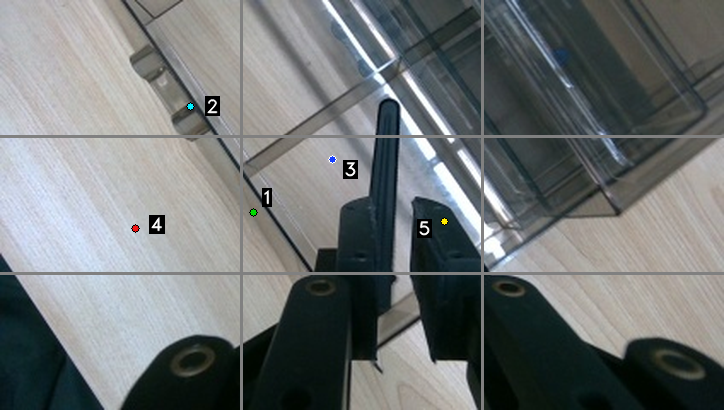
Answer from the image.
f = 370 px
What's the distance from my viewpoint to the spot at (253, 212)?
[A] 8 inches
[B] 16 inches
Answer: A
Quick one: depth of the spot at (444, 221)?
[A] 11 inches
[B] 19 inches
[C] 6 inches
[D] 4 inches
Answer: D
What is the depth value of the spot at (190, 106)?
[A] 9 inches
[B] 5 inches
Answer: B
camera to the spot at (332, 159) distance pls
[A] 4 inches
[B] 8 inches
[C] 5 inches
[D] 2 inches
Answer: B
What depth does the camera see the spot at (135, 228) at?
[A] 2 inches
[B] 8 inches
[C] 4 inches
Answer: B
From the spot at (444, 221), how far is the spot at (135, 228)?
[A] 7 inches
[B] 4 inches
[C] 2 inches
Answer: A
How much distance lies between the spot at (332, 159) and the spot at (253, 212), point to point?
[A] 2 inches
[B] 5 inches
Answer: A
